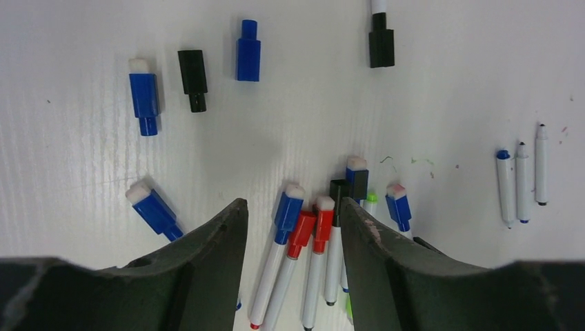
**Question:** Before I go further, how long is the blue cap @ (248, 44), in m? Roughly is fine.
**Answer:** 0.03 m

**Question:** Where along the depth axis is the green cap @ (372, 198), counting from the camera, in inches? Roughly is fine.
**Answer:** 9 in

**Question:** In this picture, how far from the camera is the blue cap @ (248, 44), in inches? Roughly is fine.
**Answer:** 7 in

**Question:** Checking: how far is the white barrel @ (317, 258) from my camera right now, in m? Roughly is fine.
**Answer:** 0.22 m

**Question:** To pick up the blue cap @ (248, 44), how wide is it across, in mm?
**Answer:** 12 mm

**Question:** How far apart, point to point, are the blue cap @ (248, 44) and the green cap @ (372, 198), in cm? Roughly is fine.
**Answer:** 14 cm

